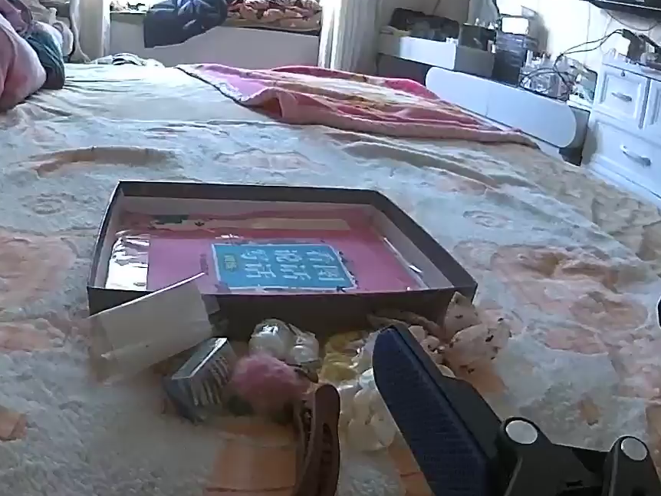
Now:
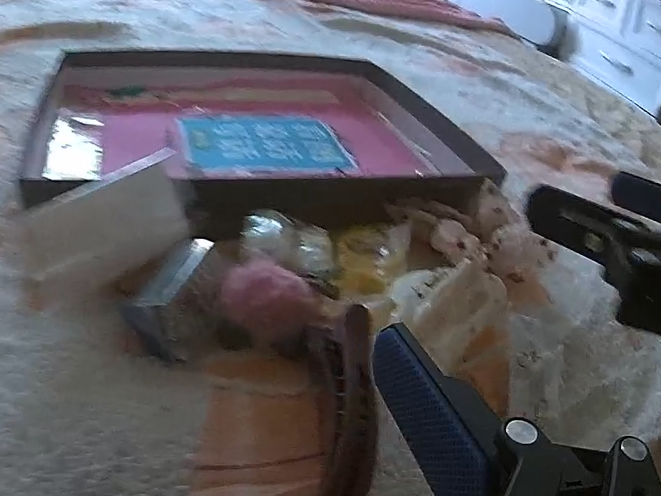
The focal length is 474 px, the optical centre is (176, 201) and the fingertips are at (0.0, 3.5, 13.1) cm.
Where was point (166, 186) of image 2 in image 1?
[197, 299]
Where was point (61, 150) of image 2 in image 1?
[117, 265]
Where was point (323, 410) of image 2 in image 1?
[298, 458]
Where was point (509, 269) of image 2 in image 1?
[461, 362]
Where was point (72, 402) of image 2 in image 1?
[123, 441]
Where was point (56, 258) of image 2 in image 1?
[114, 346]
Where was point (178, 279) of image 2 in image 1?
[202, 363]
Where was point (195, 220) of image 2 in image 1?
[218, 325]
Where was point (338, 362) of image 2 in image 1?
[308, 422]
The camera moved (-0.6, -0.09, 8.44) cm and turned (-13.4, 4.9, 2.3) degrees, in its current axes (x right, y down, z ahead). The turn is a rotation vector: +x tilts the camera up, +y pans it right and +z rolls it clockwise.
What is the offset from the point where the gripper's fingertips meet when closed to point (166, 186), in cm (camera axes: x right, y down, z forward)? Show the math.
Match in image 1: (197, 299)
Lens distortion: small
With the camera's turn undone = (197, 299) rotated by (13.4, -4.9, -2.3) degrees = (158, 187)
Disparity in x = 158 - 166 = -8 px, too small to triangulate
Depth ≈ 21.3 cm
Right of the camera = (x - centre x) * depth / focal length = (166 - 176) * 21.3 / 474 = -0.4 cm
Down from the camera = (y - centre y) * depth / focal length = (186 - 201) * 21.3 / 474 = -0.7 cm
From the fingertips = (right, down, depth) - fingertips = (-0.4, -0.7, 21.3) - (0.0, 3.5, 13.1) = (-0.4, -4.2, 8.2) cm
If I closed now, would that point be between the fingertips? no
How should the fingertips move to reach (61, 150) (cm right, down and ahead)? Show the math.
Match in image 1: (117, 265)
Lens distortion: too large to triangulate
Depth ≈ 31.9 cm
Right of the camera ≈ -7.9 cm
Down from the camera ≈ -3.5 cm
From the fingertips = (right, down, depth) - fingertips = (-7.9, -3.5, 31.9) - (0.0, 3.5, 13.1) = (-7.9, -7.0, 18.8) cm
If I closed now, would that point be between the fingertips? no
